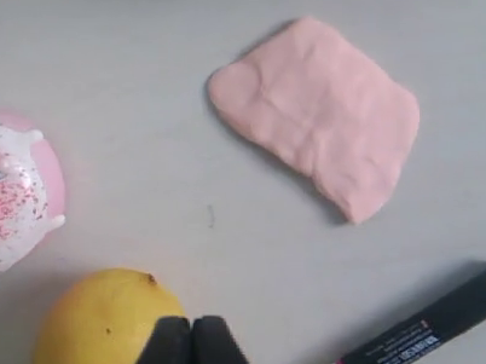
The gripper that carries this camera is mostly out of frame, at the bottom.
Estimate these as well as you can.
Question: need to line the fingers up with the clay seen at (306,97), which way, left or right?
Answer: right

Question: In this wrist-cam shot, should you move up or down to point straight at the clay seen at (306,97)?
Answer: up

Question: What's the approach-axis offset to the clay seen at (306,97) from the fingertips?
Answer: ~0.125 meters

